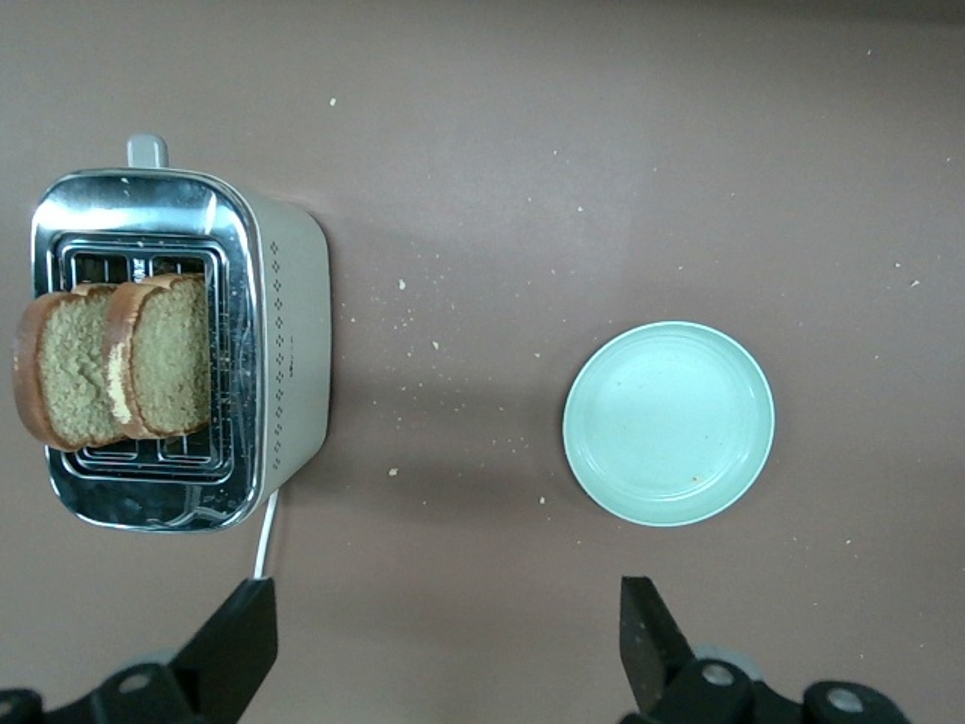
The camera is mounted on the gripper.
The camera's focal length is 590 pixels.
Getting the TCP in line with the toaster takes 0.217m left and 0.137m up.
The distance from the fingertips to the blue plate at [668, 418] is 0.445m.
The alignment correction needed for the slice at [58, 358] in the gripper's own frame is 0.252m left and 0.052m up.
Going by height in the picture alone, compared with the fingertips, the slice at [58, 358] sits higher.
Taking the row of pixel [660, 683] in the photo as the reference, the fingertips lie above it.
